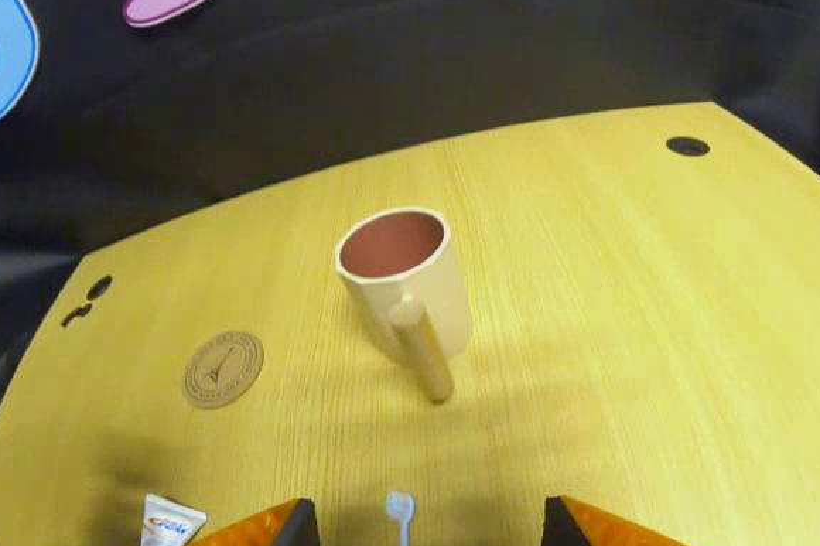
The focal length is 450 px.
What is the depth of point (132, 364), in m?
0.424
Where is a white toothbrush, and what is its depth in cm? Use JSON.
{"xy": [397, 505], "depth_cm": 25.6}
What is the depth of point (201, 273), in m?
0.506
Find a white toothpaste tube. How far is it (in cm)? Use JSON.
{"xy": [171, 522], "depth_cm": 27.6}
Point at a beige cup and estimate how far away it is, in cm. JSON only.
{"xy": [397, 253], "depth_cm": 32.4}
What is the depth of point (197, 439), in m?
0.333
